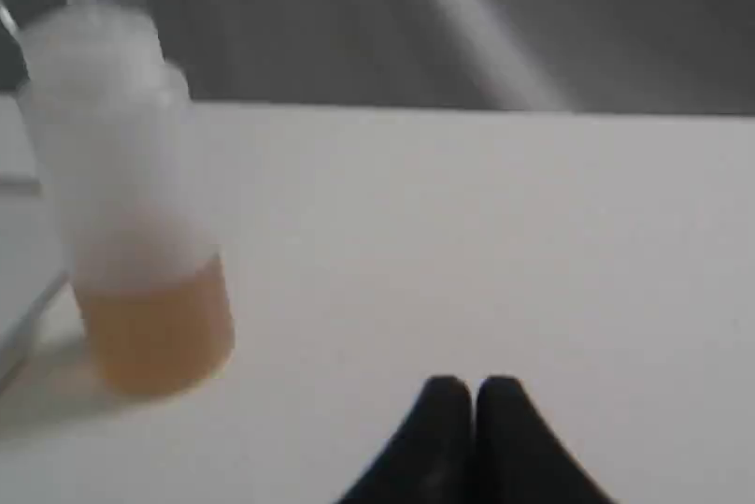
### How far off is the bottle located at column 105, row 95 from the hand's fingertips? (Unit: centimeters) No need to be exact. Answer in JSON.
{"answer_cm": 27}

